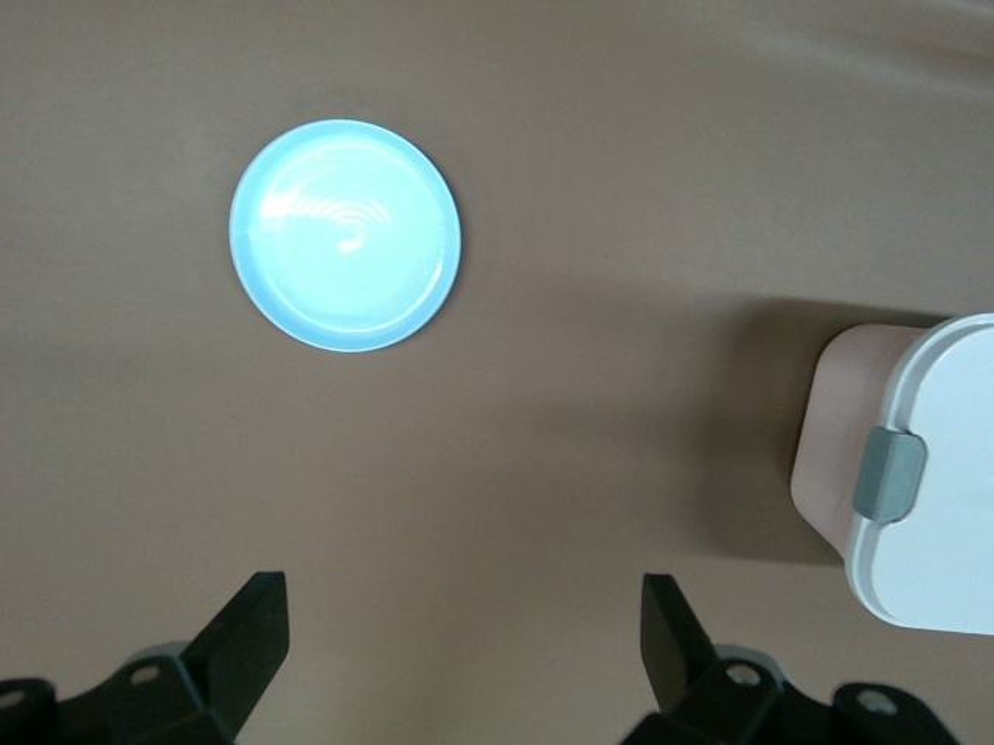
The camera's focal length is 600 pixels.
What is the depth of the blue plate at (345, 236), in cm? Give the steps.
Actual size ≈ 18.7 cm
Opposite edges: (229, 236), (460, 236)
Size in the image = 460 − 229 = 231 px
Distance from the camera = focal length × actual size / size in the image = 600 × 18.7 / 231 = 48.6 cm
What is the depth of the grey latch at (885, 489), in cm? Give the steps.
Actual size ≈ 6.9 cm
Opposite edges: (876, 524), (902, 430)
Size in the image = √((902 − 876)² + (524 − 430)²) = 98 px
Distance from the camera = focal length × actual size / size in the image = 600 × 6.9 / 98 = 42.2 cm
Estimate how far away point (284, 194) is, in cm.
49.2
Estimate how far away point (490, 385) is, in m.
0.542
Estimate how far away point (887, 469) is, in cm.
40.9
